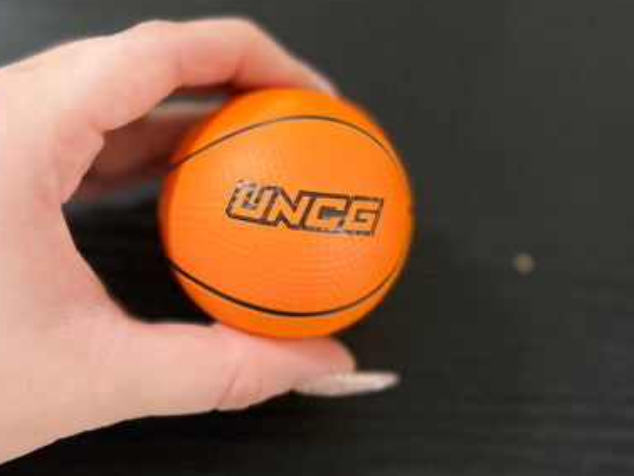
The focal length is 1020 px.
<question>For my lab report, what is the width of the orange basketball at (285, 214)? Tell me briefly.</question>
<answer>Looks like 6.3 cm.</answer>
<question>Along whichever side is longest, how long is the uncg logo at (305, 209)? Tell me briefly.</question>
<answer>My estimate is 3.7 cm.</answer>
<question>i need the depth for the uncg logo at (305, 209)
Tell me briefly.</question>
<answer>24.8 cm or so.</answer>
